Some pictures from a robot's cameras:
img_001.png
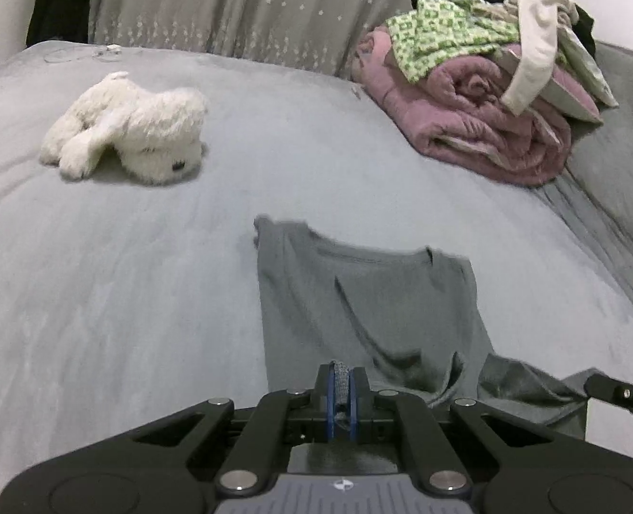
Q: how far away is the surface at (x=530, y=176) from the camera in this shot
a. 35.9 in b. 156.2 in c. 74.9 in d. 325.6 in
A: a
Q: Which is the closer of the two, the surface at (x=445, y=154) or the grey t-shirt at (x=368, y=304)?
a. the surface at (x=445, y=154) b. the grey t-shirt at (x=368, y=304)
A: b
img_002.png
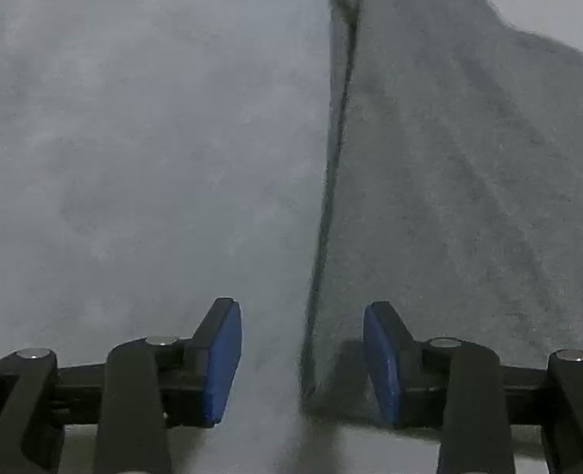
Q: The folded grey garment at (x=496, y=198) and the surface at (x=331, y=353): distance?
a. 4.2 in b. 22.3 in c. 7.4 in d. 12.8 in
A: a
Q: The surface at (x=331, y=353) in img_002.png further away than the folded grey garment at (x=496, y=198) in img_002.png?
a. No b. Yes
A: a
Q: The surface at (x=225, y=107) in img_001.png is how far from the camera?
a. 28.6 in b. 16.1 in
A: a
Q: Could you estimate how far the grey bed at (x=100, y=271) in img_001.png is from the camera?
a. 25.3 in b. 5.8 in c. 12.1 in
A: c
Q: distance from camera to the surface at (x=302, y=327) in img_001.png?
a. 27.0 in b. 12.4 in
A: b
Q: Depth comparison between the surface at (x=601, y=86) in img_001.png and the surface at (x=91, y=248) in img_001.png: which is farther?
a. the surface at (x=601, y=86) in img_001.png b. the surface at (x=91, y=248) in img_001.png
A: a
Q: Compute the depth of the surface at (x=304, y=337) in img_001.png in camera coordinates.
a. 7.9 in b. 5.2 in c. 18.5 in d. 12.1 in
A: d
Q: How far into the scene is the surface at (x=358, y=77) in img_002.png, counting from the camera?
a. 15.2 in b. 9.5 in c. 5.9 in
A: b
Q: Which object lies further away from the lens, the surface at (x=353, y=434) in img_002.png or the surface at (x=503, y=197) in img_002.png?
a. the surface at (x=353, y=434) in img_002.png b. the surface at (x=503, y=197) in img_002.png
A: b
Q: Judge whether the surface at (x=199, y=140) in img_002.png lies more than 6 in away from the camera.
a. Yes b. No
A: a
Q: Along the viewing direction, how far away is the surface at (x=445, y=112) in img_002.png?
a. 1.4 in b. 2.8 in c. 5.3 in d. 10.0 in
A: d
